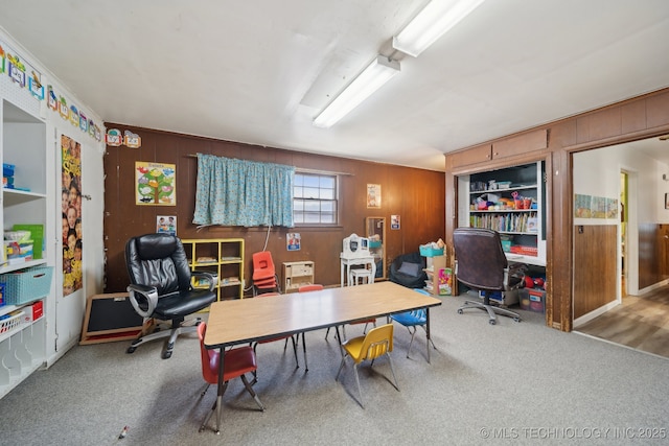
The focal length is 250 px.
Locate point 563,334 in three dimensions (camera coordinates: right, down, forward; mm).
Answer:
(2569, 1252, 2811)

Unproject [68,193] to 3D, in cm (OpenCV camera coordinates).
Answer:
(-252, -28, 238)

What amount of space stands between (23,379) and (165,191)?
7.37 ft

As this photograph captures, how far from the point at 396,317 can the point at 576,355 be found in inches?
67.3

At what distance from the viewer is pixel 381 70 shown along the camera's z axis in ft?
6.31

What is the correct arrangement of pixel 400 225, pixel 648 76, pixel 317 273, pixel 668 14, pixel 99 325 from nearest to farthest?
pixel 668 14, pixel 648 76, pixel 99 325, pixel 317 273, pixel 400 225

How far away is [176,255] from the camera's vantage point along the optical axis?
293 cm

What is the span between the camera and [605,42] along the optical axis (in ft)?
5.52

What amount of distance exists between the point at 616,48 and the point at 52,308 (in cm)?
482

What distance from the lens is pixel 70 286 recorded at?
2402 mm

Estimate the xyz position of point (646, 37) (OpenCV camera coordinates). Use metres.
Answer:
(2.03, -1.21, 1.64)

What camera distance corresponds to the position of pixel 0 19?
1.55 m

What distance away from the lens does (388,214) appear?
525 cm

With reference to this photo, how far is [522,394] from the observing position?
182cm

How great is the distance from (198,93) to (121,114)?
4.19 feet

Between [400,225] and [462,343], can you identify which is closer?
[462,343]

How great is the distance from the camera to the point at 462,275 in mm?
3479

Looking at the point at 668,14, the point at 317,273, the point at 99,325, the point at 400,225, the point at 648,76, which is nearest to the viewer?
the point at 668,14

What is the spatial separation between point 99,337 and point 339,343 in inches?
97.1

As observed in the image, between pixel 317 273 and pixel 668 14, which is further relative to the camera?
pixel 317 273

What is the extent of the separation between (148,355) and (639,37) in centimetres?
453

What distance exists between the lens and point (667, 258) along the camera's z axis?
4.90 metres

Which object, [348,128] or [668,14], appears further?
[348,128]
